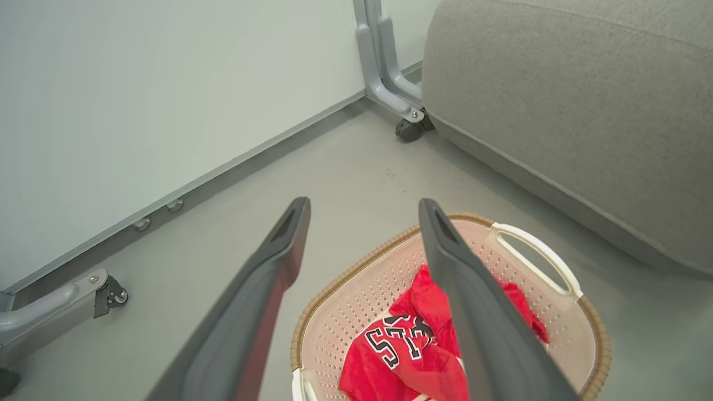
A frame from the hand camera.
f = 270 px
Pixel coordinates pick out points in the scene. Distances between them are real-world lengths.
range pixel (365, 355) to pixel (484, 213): 0.340 metres
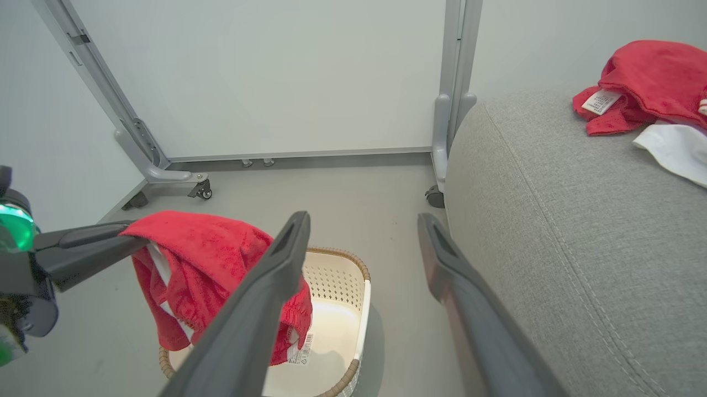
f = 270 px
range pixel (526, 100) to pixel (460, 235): 0.231 metres
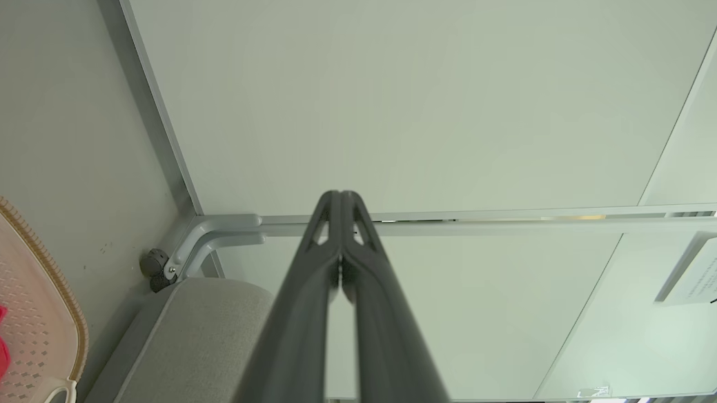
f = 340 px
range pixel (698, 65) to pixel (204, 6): 0.984 metres
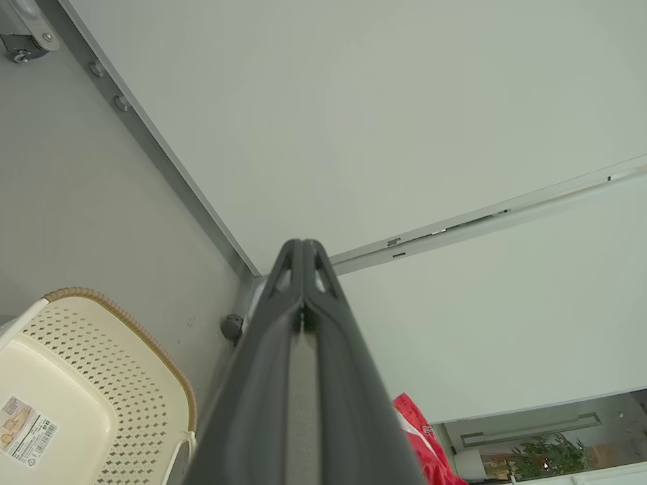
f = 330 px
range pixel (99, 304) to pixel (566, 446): 6.063 metres
